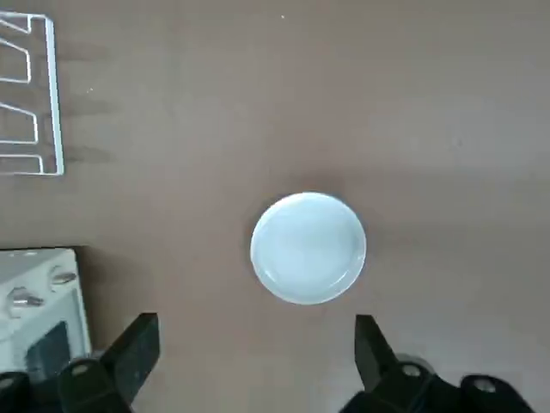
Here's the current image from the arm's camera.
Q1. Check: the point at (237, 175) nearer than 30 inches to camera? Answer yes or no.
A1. yes

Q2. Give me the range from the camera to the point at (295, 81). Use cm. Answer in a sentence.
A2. The depth of the point at (295, 81) is 50.2 centimetres.

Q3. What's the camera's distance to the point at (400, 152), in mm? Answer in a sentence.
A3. The camera sees the point at (400, 152) at a depth of 523 millimetres.

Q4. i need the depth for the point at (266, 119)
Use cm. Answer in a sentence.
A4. Seen from the camera, the point at (266, 119) lies at a depth of 51.2 centimetres.

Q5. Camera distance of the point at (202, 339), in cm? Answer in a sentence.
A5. The point at (202, 339) is at a depth of 58.2 centimetres.

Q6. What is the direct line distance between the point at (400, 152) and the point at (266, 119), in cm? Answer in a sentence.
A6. A string stretched from the point at (400, 152) to the point at (266, 119) would measure 21.6 centimetres.

